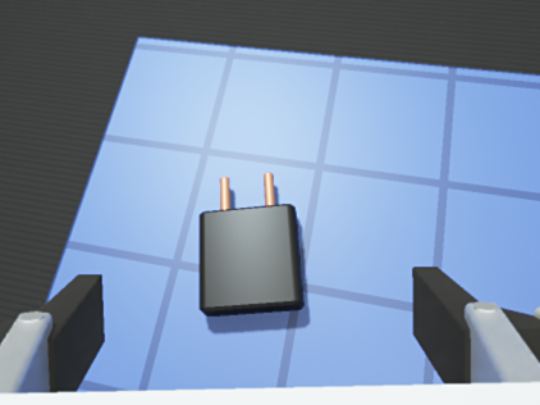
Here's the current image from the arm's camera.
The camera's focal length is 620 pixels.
Prompt: Determine whether the plug is within 0.05 metres of the end-effector fingertips.
a. No b. Yes
Response: a. No

Prompt: How far past the fingertips, in the pointing direction, is the surface at (439, 112)?
a. 0.074 metres b. 0.192 metres c. 0.119 metres d. 0.046 metres
Response: c. 0.119 metres

Prompt: In the tool frame, what's the up/down move from the current aim to the surface at (439, 112)?
a. up: 0.043 metres b. down: 0.043 metres
Response: a. up: 0.043 metres

